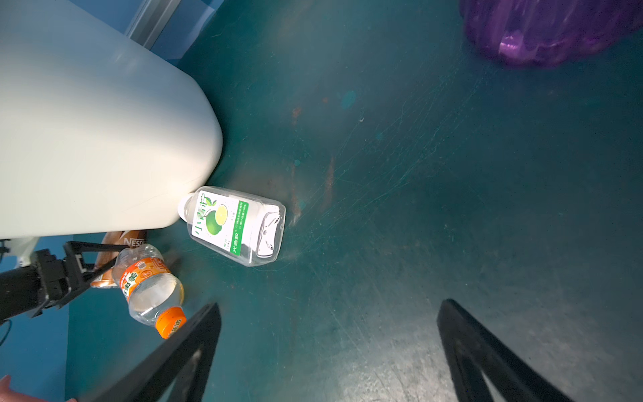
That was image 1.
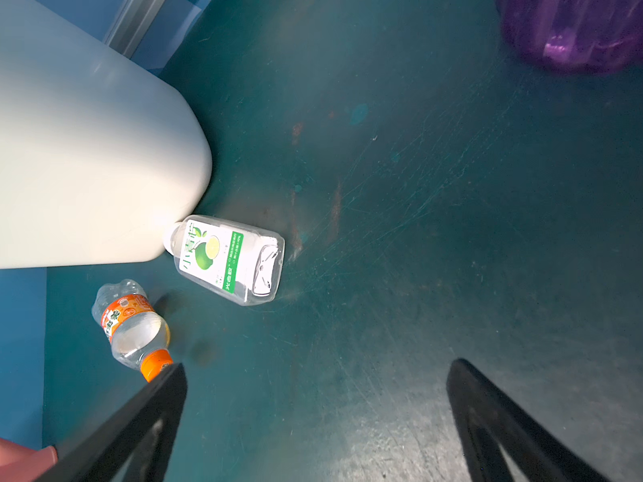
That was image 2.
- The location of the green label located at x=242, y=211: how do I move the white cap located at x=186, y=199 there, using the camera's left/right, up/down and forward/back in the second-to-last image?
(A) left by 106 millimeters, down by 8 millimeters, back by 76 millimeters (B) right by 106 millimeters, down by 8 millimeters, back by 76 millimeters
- B
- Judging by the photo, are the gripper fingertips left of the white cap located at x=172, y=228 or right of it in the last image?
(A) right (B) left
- A
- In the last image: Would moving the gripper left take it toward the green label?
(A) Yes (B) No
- A
